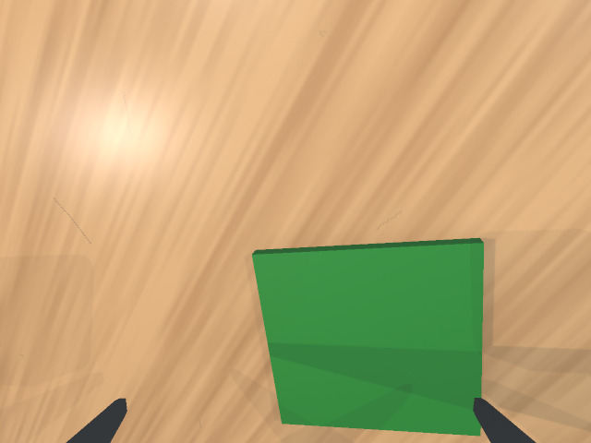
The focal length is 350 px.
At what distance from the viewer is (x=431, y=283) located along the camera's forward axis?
10.8 centimetres

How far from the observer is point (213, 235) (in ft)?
0.404

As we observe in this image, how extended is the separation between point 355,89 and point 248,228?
0.183 ft

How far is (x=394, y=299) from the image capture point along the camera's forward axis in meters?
0.112

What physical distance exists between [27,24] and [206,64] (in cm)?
6.3

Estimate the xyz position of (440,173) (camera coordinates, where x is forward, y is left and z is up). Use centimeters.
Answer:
(10.2, -4.3, 1.4)

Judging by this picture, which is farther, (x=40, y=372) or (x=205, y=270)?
(x=40, y=372)

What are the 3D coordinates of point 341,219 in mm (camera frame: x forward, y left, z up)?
(112, -15, 1)

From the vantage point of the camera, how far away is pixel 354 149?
105 mm

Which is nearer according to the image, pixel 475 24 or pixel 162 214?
pixel 475 24

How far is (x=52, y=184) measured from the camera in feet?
0.426

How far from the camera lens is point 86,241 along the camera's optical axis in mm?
135

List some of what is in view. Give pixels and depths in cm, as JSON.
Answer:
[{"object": "tile", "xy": [376, 334], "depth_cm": 11.7}]

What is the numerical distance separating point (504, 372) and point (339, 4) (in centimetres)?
12.6

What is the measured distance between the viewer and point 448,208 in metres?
0.105

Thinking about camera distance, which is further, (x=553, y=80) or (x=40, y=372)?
(x=40, y=372)

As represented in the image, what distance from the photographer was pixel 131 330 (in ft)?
0.471
